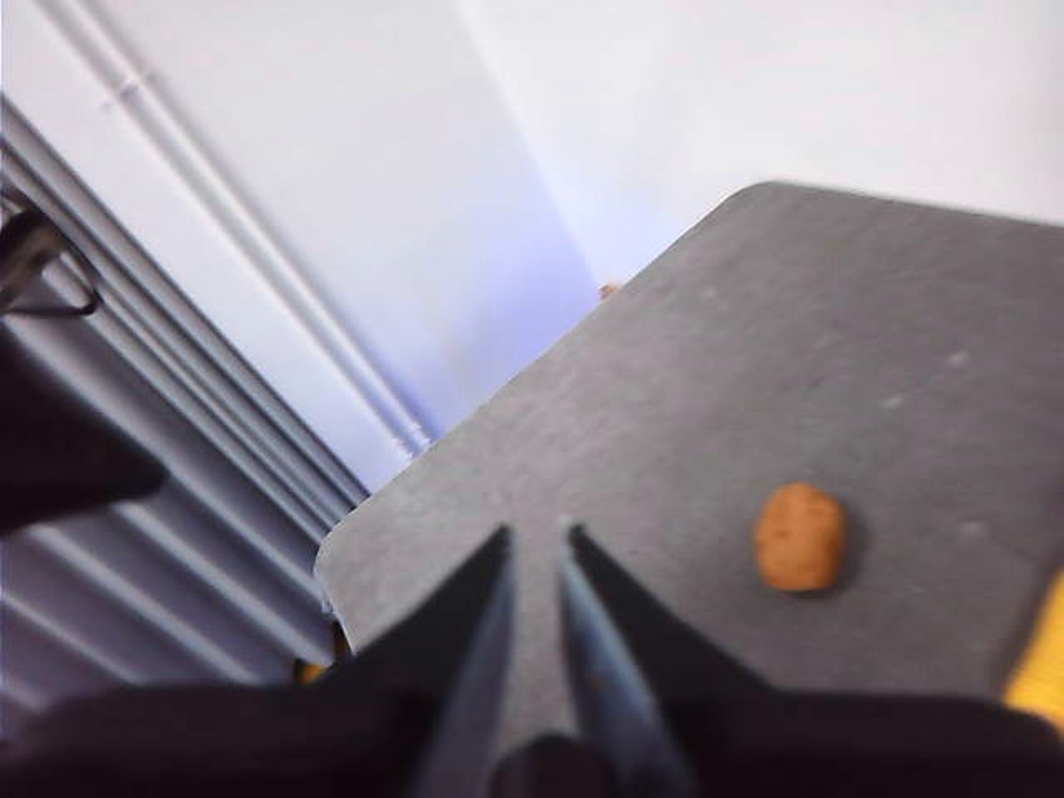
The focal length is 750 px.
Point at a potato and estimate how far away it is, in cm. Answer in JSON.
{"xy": [800, 532], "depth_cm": 54.9}
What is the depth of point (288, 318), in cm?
133.2
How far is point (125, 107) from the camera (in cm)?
110.0
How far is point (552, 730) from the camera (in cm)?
58.3
